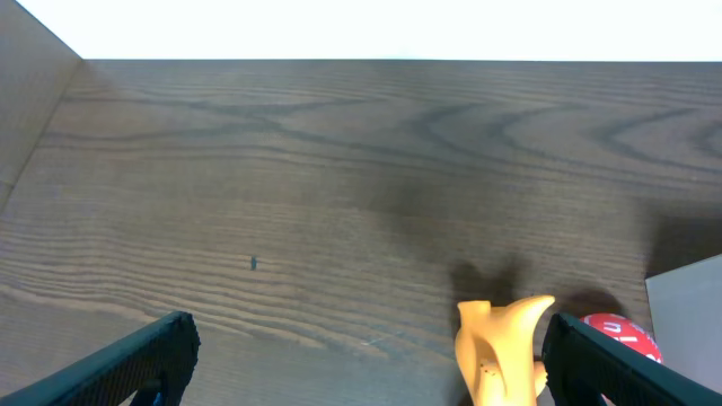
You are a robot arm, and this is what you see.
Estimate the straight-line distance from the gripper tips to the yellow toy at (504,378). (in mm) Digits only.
216
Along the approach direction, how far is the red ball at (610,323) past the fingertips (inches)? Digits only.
5.4
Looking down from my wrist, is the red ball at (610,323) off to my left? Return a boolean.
false
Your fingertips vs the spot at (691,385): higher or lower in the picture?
higher
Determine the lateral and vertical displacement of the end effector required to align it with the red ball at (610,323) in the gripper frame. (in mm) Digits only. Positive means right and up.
[187, -129]
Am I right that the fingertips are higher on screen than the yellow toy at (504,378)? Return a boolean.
true
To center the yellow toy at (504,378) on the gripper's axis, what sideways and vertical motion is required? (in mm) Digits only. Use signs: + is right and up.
[102, -155]
